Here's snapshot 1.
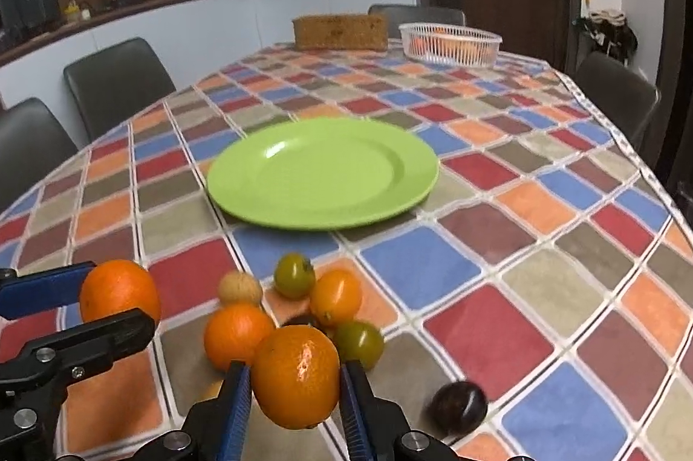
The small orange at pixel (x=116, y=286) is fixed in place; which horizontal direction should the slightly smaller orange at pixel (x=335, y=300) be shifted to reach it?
left

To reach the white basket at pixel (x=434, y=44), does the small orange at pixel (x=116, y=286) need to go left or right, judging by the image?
right

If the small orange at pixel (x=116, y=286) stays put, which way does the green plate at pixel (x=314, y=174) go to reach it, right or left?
left

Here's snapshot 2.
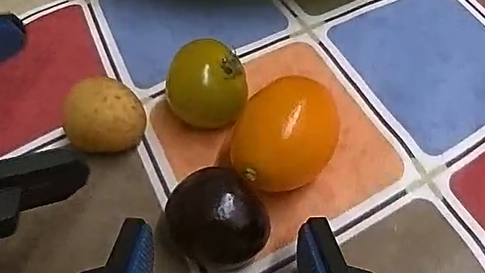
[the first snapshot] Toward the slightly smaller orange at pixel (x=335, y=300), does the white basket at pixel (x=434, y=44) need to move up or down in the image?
down

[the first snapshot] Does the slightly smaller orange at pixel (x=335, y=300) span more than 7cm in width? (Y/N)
N.

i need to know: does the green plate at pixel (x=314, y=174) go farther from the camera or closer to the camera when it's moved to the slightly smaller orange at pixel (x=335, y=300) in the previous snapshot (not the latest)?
closer

